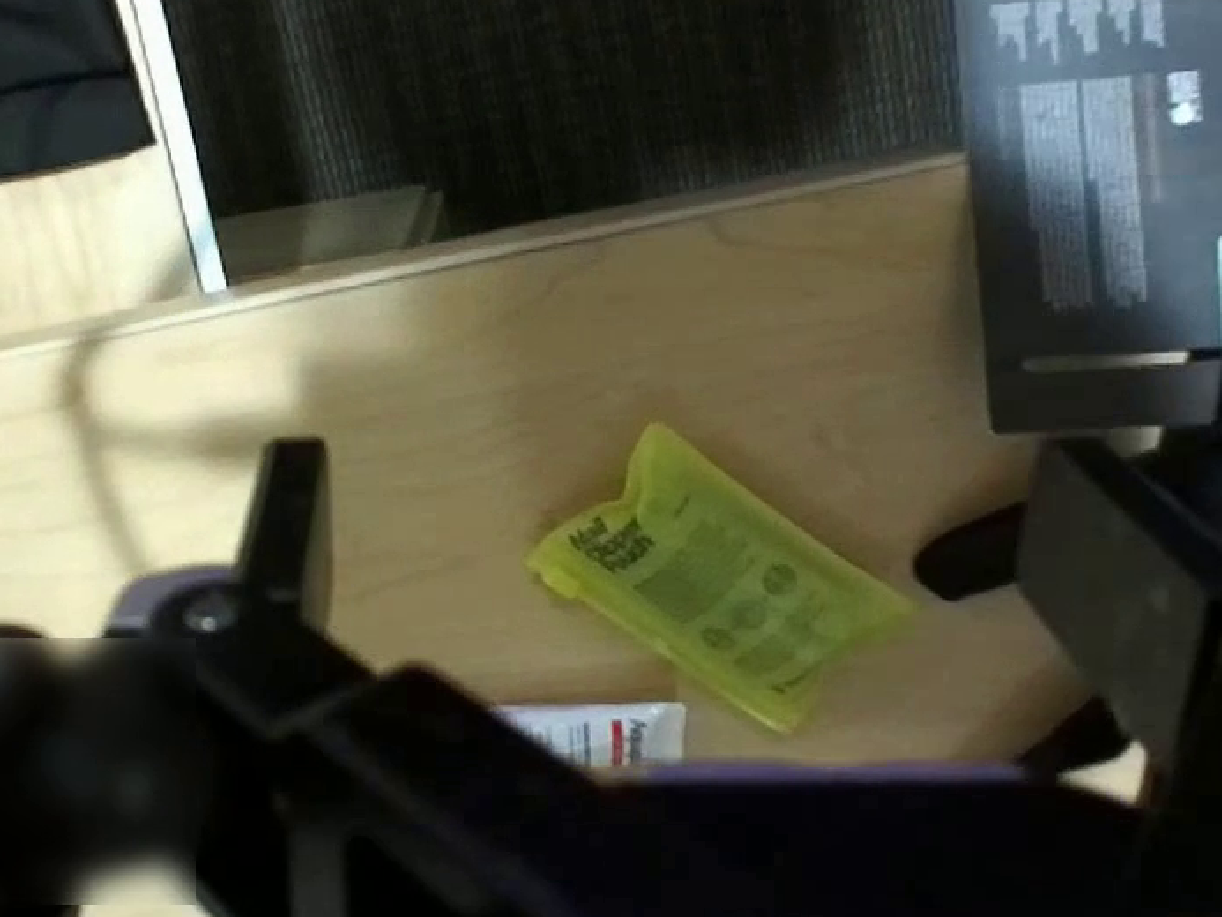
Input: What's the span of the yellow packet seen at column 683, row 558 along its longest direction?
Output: My estimate is 80 mm.
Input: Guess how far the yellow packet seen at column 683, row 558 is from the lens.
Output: Roughly 371 mm.
